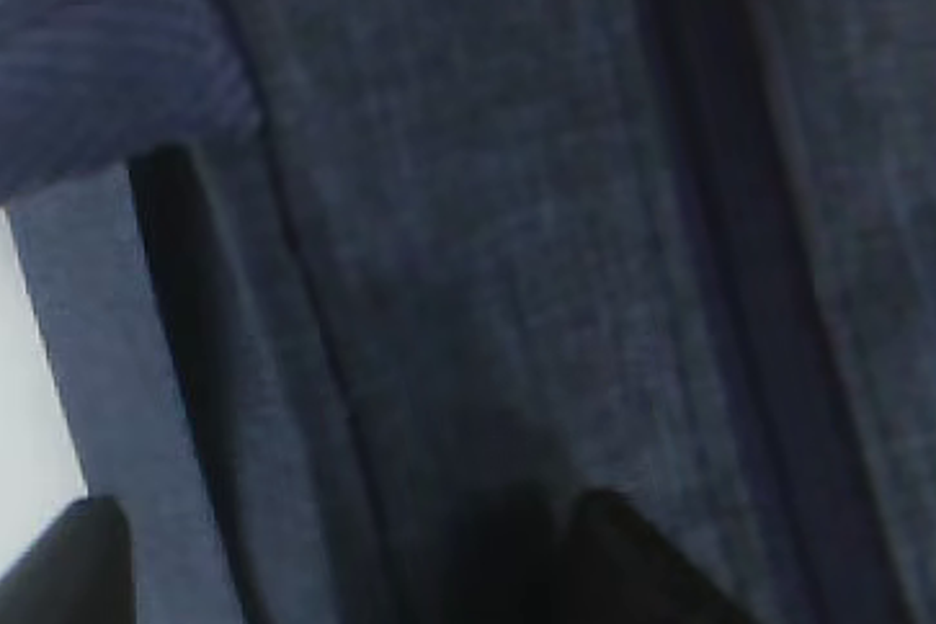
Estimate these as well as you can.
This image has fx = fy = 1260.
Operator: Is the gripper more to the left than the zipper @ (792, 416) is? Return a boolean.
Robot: True
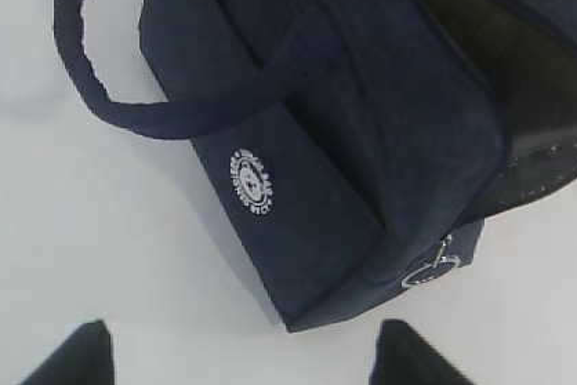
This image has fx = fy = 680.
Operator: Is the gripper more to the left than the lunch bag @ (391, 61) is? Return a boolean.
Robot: True
